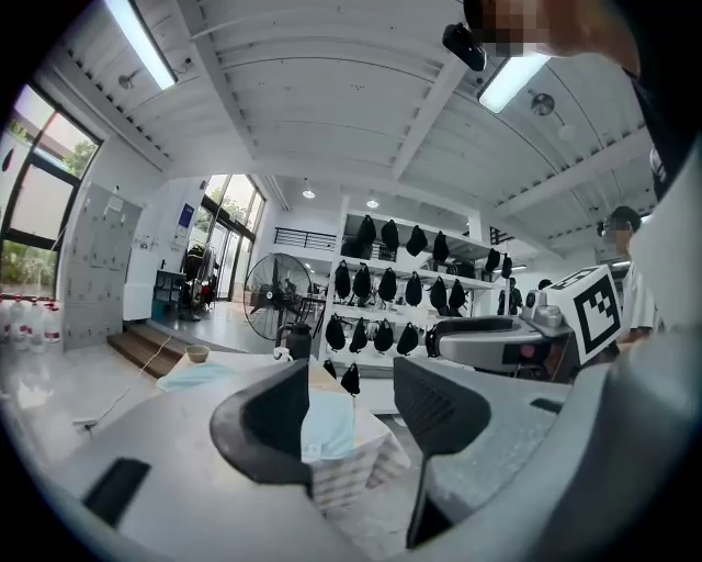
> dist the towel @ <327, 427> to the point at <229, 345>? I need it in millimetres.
2090 mm
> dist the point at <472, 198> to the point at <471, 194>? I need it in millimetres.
59 mm
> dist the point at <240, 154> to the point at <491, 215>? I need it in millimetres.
4009 mm
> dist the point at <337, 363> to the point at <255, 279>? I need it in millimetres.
1098 mm
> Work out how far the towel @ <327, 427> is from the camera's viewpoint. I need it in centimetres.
39.0 cm
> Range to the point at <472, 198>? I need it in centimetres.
214.0 cm
